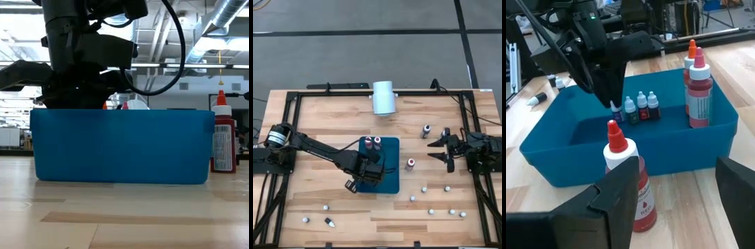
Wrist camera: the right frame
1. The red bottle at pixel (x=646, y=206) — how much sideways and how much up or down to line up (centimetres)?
Move 1.9 cm to the left and 8.8 cm down to align with the red bottle at pixel (x=646, y=206).
